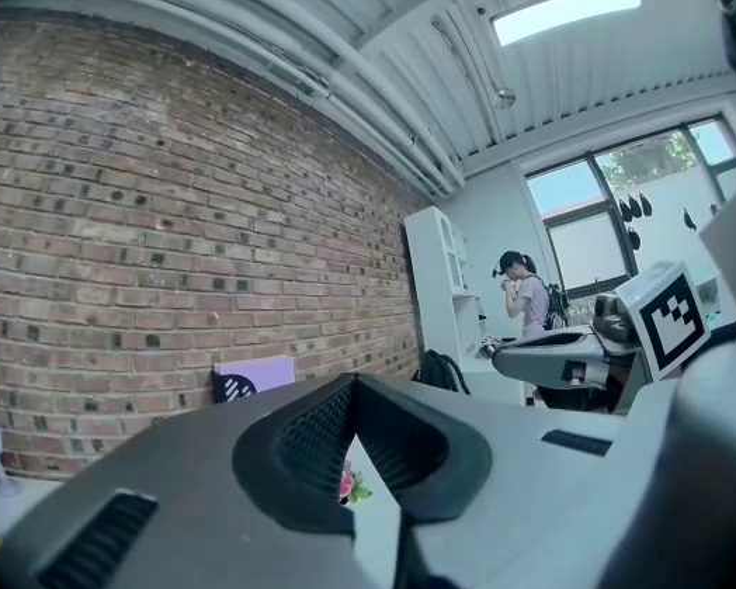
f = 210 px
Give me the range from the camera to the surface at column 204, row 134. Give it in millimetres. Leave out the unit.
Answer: 551
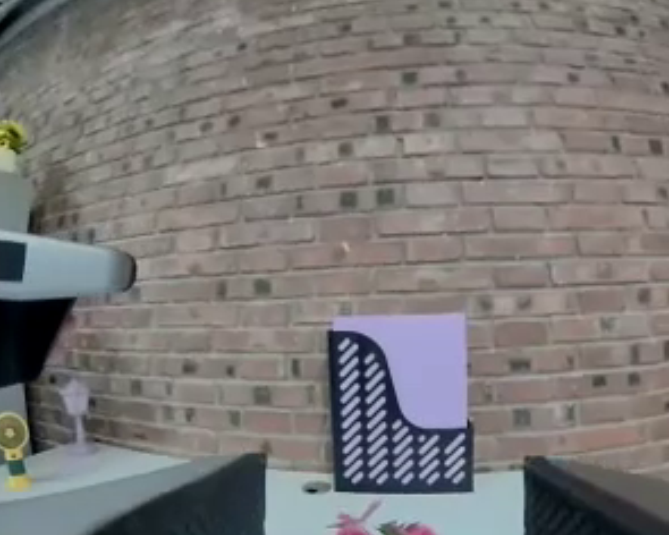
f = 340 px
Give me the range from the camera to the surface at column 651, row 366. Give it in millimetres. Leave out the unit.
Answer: 527
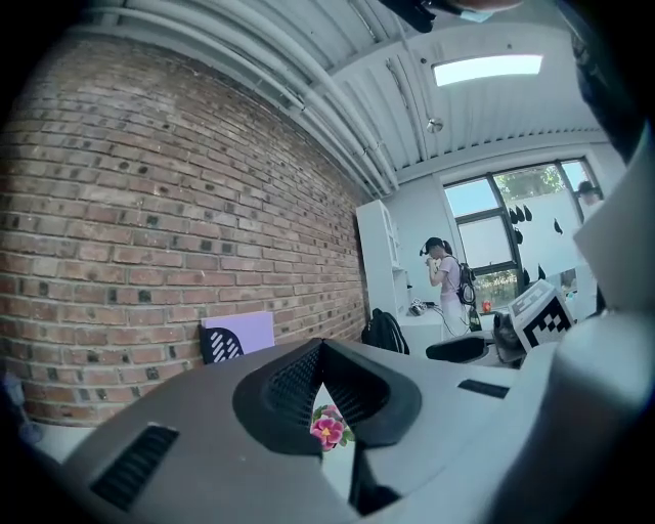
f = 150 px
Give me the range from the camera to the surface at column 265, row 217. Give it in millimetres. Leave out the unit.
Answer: 702
